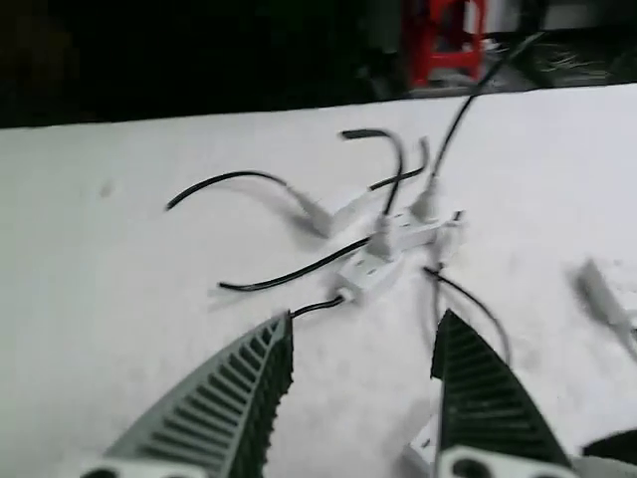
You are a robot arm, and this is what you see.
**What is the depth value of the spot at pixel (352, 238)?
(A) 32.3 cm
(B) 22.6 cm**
A

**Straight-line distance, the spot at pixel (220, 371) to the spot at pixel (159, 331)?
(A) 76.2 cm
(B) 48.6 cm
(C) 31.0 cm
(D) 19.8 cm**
D

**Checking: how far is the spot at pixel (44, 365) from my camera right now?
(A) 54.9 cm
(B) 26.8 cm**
B

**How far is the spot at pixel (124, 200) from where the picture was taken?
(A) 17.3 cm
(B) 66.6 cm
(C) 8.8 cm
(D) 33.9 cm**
D

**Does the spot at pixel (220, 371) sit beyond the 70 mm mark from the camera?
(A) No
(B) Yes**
B

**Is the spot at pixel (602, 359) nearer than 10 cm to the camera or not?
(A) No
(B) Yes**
A

